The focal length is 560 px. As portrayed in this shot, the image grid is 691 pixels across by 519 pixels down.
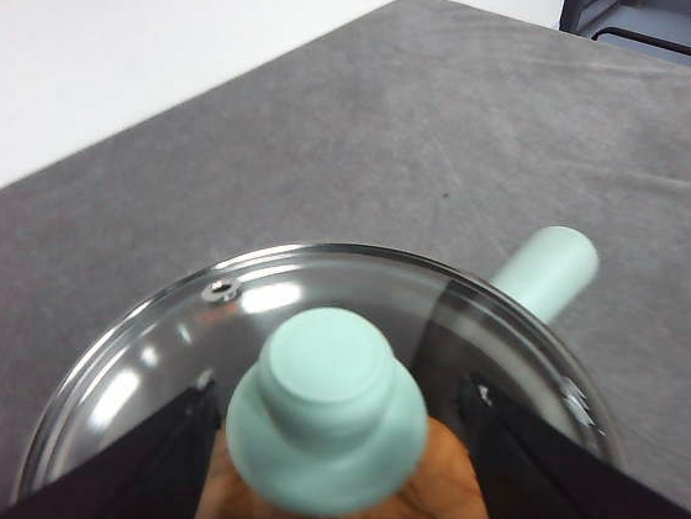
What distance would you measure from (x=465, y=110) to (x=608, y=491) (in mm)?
522

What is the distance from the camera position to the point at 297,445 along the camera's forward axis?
12.5cm

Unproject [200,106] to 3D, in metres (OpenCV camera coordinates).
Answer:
(-0.144, -0.151, 0.556)

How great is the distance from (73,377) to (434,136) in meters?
0.42

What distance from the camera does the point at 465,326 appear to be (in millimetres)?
201

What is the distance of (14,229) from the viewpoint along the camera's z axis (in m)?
0.43

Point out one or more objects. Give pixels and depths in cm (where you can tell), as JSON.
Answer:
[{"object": "potato", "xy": [344, 518]}, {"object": "knob", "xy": [326, 409], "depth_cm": 11.6}, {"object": "glass lid", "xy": [158, 357]}]

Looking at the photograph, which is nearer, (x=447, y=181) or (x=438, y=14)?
(x=447, y=181)

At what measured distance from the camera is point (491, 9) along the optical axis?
100.0cm

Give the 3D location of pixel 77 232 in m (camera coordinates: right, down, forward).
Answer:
(-0.203, -0.020, 0.424)

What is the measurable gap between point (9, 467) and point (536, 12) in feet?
3.95

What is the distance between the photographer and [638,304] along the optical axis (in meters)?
0.38

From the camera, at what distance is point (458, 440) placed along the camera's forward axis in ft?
0.58

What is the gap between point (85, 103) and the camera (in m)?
0.49

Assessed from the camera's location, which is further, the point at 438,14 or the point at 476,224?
the point at 438,14

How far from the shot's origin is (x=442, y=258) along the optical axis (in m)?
0.41

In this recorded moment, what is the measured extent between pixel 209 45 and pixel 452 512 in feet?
1.71

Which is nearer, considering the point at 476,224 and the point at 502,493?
the point at 502,493
